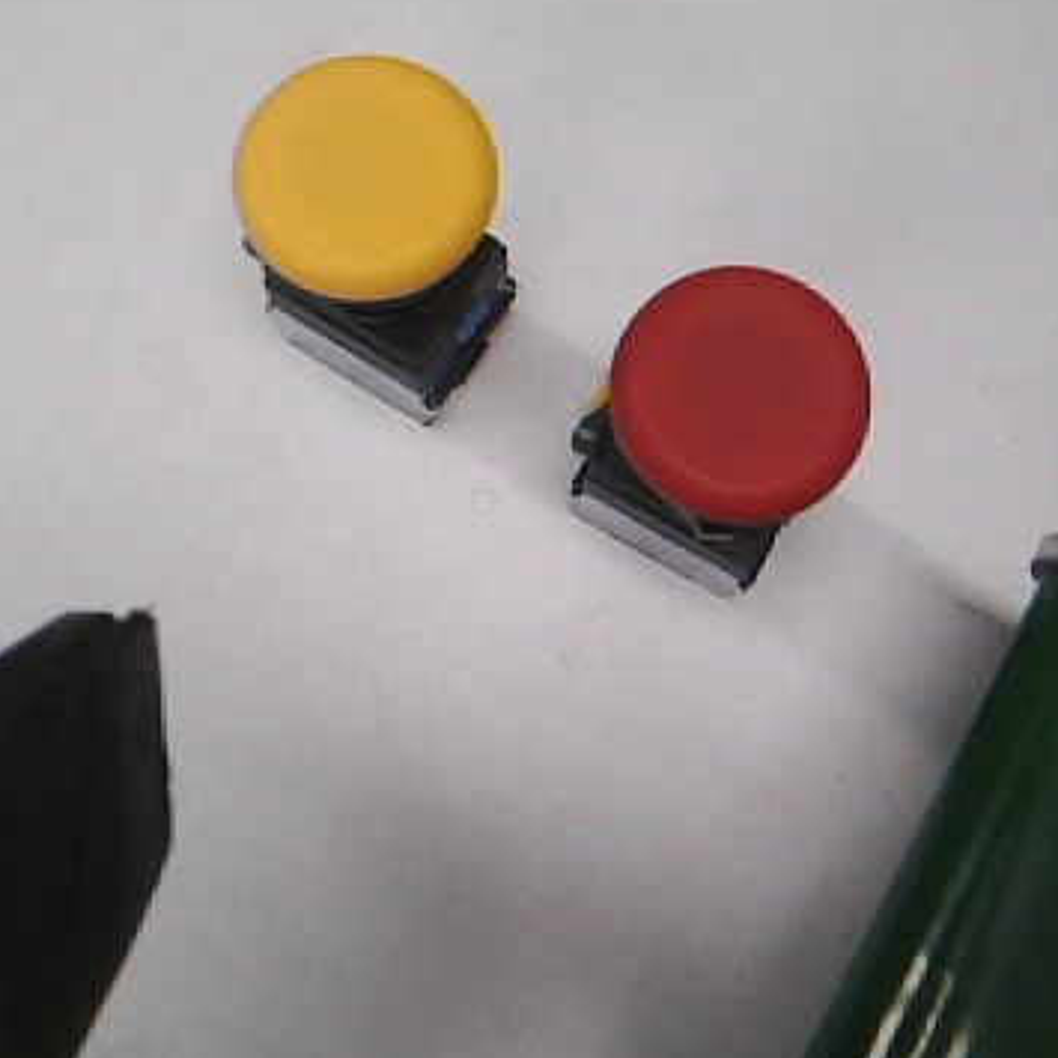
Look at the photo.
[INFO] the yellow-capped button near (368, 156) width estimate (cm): 3.8
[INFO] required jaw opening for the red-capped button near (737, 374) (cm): 3.8
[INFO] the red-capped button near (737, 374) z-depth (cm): 21.3
